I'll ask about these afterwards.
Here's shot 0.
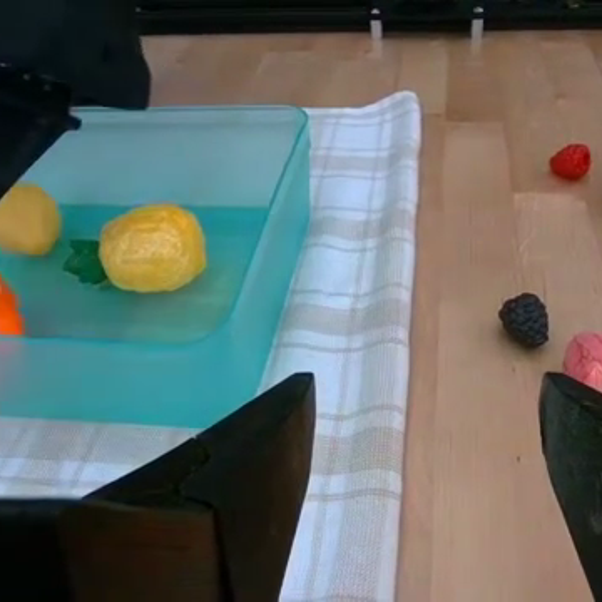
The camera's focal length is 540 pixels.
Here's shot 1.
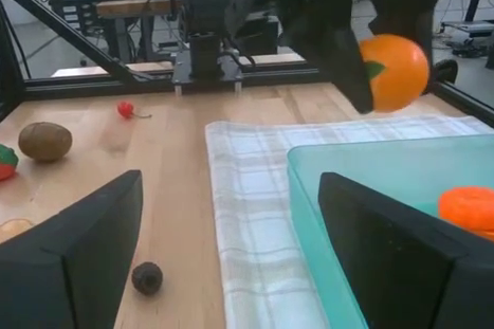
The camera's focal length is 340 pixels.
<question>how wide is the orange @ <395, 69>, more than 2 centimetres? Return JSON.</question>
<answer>{"result": true}</answer>
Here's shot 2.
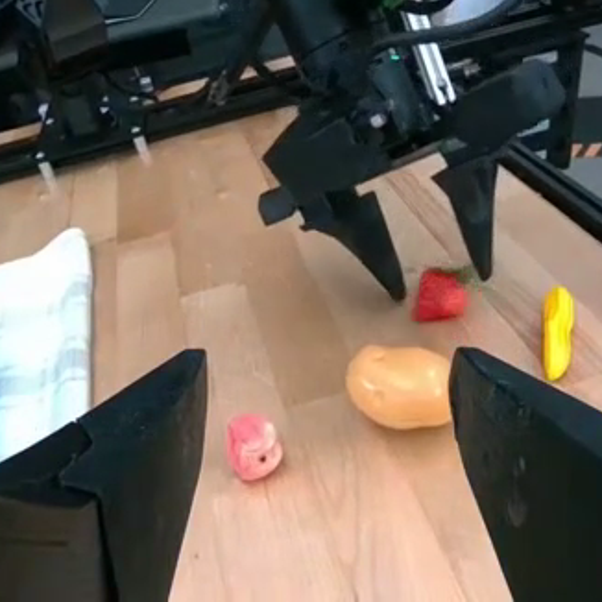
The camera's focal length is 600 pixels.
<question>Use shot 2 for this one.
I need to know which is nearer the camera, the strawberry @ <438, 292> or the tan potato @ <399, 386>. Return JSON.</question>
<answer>{"result": "tan potato"}</answer>
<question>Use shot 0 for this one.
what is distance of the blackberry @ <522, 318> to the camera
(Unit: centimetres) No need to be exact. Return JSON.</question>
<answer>{"result_cm": 26}</answer>
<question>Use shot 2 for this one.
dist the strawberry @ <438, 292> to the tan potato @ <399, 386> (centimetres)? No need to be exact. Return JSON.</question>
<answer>{"result_cm": 9}</answer>
